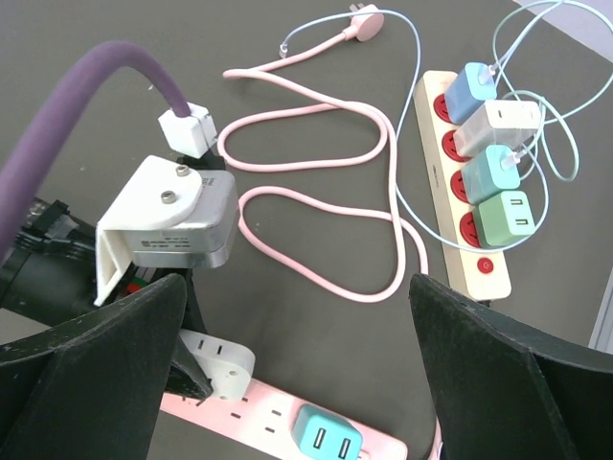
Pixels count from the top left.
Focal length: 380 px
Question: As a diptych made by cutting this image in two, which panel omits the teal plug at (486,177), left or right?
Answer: left

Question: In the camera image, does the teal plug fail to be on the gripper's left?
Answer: yes

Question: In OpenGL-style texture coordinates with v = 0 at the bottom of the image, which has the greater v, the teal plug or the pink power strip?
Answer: the teal plug

